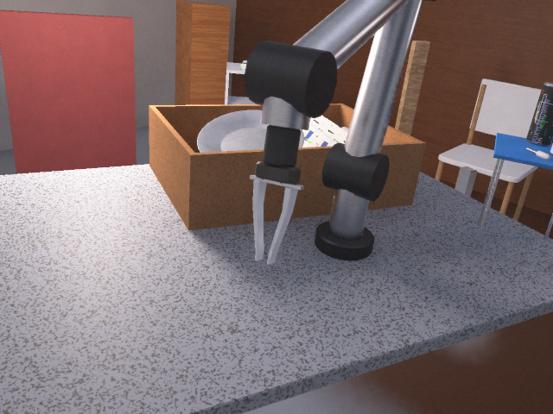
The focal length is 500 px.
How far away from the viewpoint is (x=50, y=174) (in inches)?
50.22

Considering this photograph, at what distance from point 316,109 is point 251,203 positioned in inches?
16.85

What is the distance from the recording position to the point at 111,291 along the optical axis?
0.848 meters

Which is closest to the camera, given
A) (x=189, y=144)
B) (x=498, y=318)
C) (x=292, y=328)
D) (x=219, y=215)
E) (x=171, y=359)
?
(x=171, y=359)

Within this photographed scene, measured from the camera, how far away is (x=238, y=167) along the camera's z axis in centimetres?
106.0

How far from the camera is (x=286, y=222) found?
758mm

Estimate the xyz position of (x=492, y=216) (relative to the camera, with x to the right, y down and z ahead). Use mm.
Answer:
(560, 26, 1302)

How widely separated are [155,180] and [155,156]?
0.065 m

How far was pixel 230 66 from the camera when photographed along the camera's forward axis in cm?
278.0

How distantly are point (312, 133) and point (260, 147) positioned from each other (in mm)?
188

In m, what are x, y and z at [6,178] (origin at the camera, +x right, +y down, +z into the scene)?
(-0.657, -0.068, 1.226)

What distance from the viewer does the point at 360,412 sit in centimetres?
164.2

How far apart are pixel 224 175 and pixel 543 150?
0.688 metres

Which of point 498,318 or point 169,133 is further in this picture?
point 169,133

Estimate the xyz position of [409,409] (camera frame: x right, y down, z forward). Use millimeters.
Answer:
(444, 675, 1676)

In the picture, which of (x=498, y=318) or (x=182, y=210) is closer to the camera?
(x=498, y=318)

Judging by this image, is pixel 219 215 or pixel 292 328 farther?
pixel 219 215

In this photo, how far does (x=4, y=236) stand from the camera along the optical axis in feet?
3.209

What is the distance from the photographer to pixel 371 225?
118.4cm

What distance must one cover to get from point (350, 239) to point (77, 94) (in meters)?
1.669

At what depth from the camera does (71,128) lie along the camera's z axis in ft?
7.422

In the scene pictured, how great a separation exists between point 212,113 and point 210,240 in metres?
0.484

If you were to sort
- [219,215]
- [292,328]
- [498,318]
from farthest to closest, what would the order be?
[219,215] → [498,318] → [292,328]
